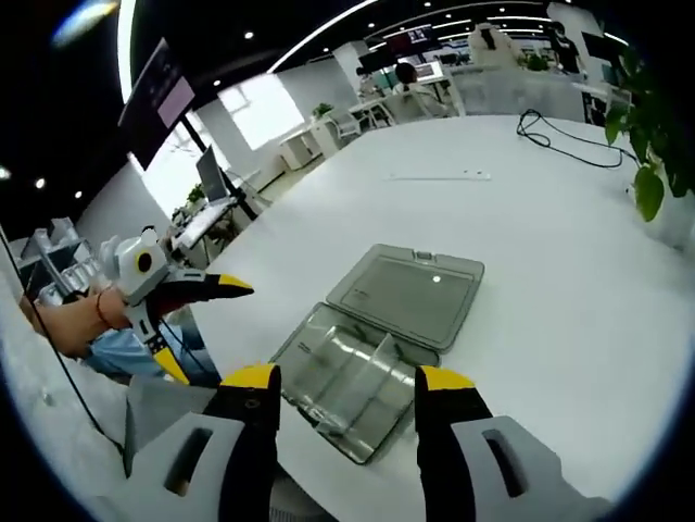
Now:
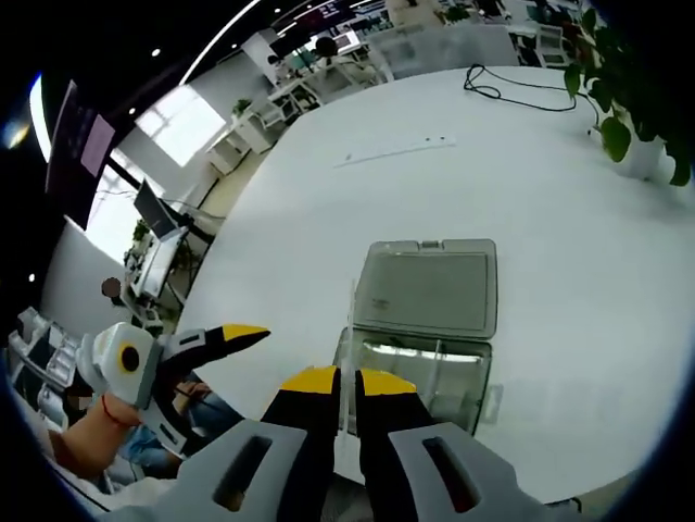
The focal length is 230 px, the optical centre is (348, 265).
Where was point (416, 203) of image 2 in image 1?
[432, 223]
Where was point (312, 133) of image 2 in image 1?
[372, 148]
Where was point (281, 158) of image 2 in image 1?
[338, 163]
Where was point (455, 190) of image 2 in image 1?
[472, 219]
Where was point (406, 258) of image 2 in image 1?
[402, 266]
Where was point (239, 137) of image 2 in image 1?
[313, 139]
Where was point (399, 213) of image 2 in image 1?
[413, 228]
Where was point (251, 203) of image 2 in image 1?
[299, 195]
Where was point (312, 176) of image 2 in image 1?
[356, 184]
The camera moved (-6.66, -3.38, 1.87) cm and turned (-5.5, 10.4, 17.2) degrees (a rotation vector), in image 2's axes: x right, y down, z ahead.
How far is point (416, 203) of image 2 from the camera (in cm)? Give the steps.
Match in image 1: (432, 223)
Lens distortion: small
With the camera's turn undone = (432, 223) rotated by (5.5, -10.4, -17.2) degrees = (370, 186)
Disparity in x = 370 - 416 = -46 px
Pixels from centre = 370 - 348 = 22 px
Depth = (focal length * move right - pixels from centre * move ahead) / disparity = (230 * (-6.66) - 22 * 1.87) / (-46) = (-1531.8 - 41.14) / (-46) = -1572.94 / (-46) = 34.2 cm
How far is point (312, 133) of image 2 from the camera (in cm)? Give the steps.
Match in image 1: (372, 148)
Lens distortion: too large to triangulate
Depth ~ 75.2 cm
